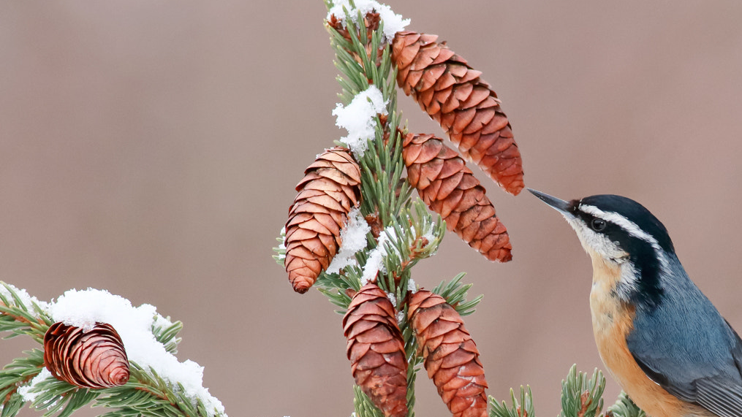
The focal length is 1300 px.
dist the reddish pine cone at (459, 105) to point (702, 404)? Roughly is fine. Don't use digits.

twenty-two centimetres

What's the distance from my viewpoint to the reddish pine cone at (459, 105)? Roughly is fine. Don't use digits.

thirty-six centimetres

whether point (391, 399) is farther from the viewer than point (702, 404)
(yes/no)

no

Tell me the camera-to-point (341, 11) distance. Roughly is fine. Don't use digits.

thirty-seven centimetres

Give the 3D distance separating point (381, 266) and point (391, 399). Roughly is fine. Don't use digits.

five centimetres

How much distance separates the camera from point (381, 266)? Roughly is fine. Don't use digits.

thirty-six centimetres

